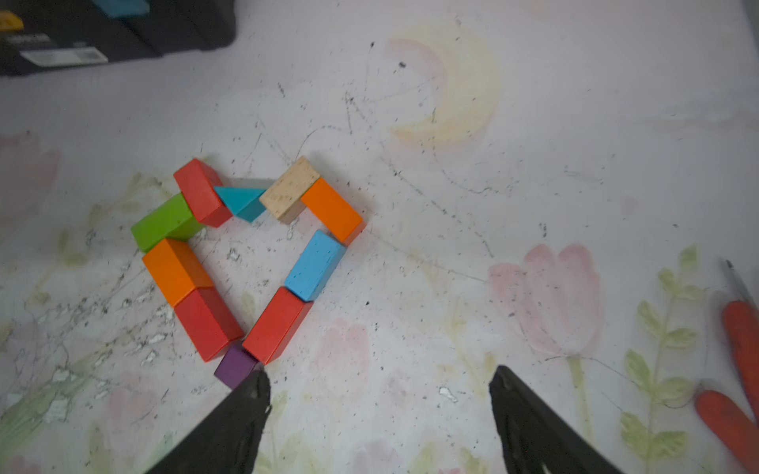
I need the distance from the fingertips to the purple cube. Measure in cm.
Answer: About 19.8 centimetres.
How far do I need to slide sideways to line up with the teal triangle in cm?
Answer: Left by 13.6 centimetres.
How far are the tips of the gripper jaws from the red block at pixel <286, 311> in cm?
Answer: About 17.1 centimetres.
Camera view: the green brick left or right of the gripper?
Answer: Left.
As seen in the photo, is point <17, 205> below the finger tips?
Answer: No.
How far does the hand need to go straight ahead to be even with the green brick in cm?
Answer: About 17.8 centimetres.
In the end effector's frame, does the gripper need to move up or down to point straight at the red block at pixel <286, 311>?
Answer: Down.
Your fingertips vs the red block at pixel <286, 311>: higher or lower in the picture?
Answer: Lower.
